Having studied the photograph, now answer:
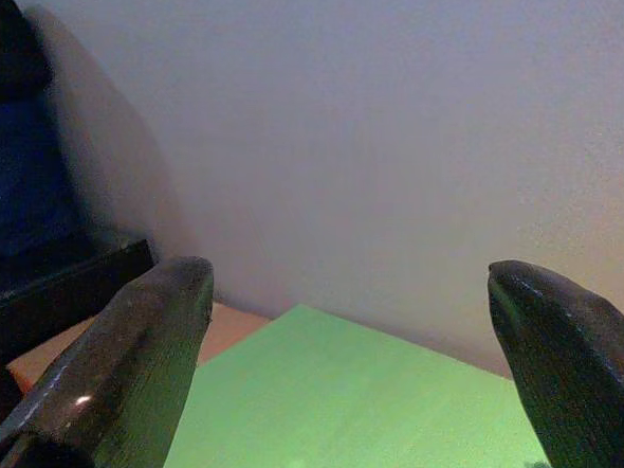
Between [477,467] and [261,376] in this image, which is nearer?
[477,467]

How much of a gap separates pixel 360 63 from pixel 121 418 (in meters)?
0.517

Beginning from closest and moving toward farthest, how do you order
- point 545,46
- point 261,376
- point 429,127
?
point 545,46 < point 429,127 < point 261,376

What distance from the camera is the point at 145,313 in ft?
0.236

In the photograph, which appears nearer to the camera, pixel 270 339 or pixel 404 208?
pixel 404 208

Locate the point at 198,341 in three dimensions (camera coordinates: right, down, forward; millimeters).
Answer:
(-25, 23, 93)

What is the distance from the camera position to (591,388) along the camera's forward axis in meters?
0.065

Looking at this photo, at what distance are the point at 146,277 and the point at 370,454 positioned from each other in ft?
1.435

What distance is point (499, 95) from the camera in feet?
1.443

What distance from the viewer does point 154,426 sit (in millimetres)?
72

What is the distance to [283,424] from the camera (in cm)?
49.9

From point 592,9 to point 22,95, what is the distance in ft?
3.322

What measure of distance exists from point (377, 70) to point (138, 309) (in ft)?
1.611

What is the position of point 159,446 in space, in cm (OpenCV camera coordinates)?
(-2.7, 3.7, 7.4)

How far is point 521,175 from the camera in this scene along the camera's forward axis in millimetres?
455

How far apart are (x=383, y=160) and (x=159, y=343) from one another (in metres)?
0.500

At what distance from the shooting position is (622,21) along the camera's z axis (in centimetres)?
36.4

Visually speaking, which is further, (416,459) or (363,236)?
(363,236)

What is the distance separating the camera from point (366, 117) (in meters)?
0.536

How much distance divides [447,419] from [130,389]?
0.492 metres

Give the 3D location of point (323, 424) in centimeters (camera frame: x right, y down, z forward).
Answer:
(1.3, 22.0, 49.3)

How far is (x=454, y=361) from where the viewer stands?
568 millimetres

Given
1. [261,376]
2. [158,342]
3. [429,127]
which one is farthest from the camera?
[261,376]
